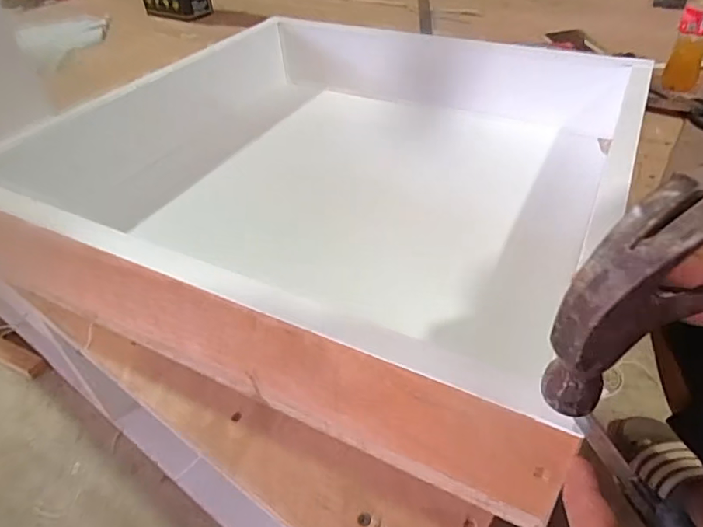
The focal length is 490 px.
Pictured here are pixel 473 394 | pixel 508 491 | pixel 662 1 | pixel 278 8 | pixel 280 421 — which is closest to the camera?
pixel 473 394

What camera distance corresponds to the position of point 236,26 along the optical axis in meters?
1.107

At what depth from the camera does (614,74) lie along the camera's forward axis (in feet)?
1.774

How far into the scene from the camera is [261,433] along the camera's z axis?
368 mm

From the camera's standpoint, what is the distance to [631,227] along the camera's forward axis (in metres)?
0.166

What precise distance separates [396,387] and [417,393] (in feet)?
0.043

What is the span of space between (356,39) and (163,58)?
546 mm

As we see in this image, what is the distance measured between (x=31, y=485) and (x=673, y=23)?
1432 millimetres

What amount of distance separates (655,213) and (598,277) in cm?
2.9

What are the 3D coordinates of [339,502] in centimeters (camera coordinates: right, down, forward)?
(-0.7, 15.4, 33.0)

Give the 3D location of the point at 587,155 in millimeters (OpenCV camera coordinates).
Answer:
(289, -132, 575)

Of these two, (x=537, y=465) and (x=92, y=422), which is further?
(x=92, y=422)

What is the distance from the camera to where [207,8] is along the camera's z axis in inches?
43.36

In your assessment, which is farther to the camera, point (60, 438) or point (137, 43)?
point (137, 43)

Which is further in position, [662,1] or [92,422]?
[662,1]

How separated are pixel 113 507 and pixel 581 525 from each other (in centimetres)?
71.6

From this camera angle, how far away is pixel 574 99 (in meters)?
0.577

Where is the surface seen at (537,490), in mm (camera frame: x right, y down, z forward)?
(103, 124, 272)

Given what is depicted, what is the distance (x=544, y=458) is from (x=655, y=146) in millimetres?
541

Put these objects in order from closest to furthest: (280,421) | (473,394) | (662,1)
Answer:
(473,394) → (280,421) → (662,1)

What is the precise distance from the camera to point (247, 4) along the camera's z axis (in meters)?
1.221

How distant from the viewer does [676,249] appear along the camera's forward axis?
0.505 ft

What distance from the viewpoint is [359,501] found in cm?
32.9
